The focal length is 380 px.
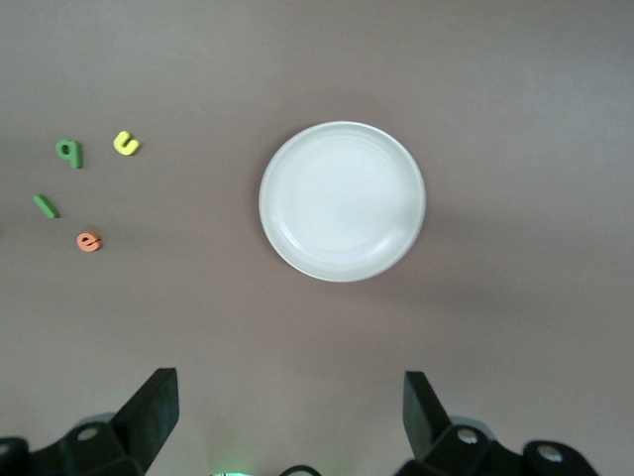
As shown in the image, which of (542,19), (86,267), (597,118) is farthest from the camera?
(86,267)

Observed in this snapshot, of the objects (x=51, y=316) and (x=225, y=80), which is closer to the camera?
(x=225, y=80)

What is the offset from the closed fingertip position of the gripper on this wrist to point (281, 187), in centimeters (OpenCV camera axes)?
(-3.5, -12.3, 30.5)

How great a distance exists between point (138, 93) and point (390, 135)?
301mm

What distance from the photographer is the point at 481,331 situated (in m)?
0.542

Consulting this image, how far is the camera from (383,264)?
1.611ft

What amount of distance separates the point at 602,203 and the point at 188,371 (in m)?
0.612

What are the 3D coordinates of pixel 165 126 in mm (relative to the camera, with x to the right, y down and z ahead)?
(-184, -135, 456)

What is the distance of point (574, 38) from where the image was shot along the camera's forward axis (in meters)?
0.429

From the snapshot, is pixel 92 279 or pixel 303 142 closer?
pixel 303 142

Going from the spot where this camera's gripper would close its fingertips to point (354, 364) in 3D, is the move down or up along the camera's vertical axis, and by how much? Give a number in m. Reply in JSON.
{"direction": "down", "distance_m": 0.123}

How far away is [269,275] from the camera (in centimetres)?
51.6

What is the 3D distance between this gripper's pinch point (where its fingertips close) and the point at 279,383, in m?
0.438

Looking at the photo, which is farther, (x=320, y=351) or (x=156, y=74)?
(x=320, y=351)

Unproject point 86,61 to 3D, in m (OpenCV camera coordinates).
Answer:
(-0.266, -0.203, 0.433)

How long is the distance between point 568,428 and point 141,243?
69.5 cm

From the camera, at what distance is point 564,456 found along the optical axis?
0.302 ft

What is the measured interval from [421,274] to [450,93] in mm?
228

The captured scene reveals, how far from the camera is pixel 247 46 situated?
1.407 ft

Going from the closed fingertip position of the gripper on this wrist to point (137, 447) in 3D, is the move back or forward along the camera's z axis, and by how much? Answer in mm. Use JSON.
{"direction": "back", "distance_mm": 47}

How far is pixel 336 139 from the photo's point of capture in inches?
17.83

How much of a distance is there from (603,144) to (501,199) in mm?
135

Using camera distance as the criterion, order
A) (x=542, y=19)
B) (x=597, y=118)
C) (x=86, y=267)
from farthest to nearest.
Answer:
(x=86, y=267)
(x=597, y=118)
(x=542, y=19)

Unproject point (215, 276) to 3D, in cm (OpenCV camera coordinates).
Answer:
(-14.0, 4.9, 51.7)

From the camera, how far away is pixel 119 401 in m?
0.582

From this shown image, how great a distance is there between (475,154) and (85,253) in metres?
0.519

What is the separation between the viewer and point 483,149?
46.6 centimetres
